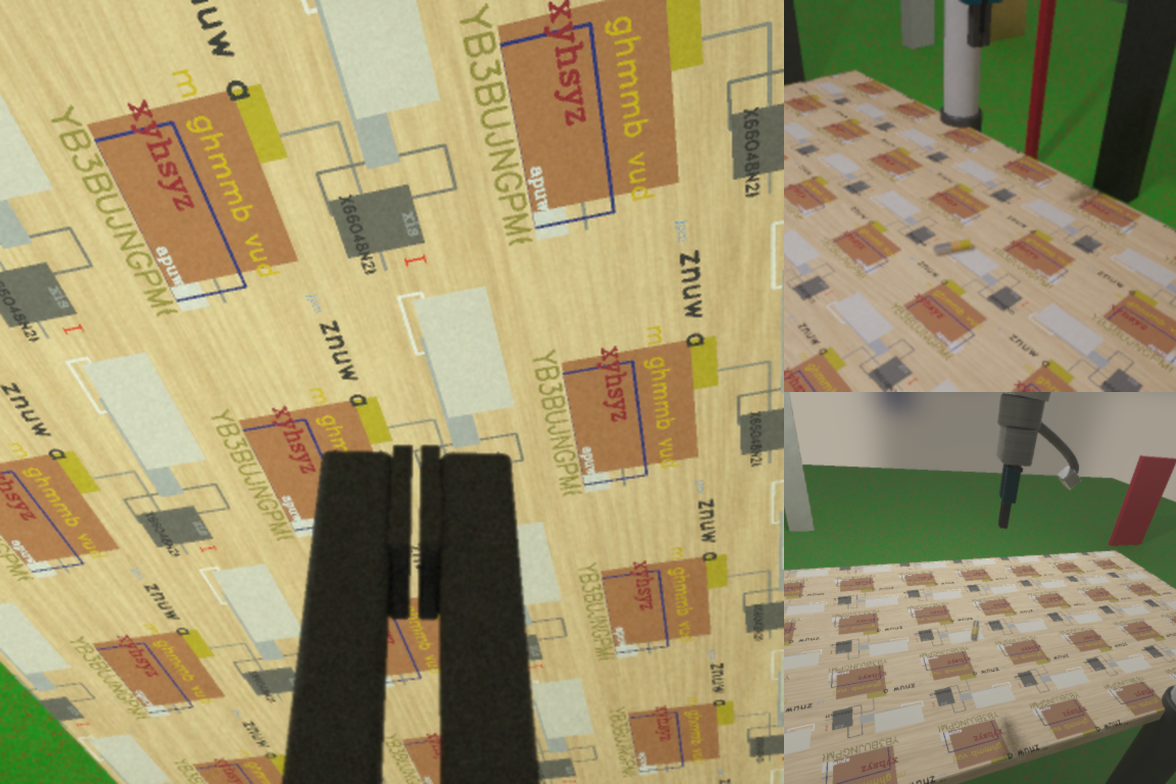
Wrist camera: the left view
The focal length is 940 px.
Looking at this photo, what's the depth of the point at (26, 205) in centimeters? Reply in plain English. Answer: Roughly 40.7 cm.
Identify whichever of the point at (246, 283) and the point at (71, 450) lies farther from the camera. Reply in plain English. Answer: The point at (71, 450) sits farther back.
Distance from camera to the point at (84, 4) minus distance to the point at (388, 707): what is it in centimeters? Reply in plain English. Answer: Just about -32.1 cm.
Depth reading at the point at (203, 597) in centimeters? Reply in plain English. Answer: Somewhere near 58.9 cm.
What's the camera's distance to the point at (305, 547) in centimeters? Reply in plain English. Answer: It's about 55.4 cm away.
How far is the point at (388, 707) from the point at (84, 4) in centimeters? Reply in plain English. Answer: I get 50.1 cm.
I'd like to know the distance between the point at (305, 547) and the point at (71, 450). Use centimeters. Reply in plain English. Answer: Estimated: 14.3 cm.
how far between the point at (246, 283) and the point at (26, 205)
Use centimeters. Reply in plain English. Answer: approx 9.8 cm
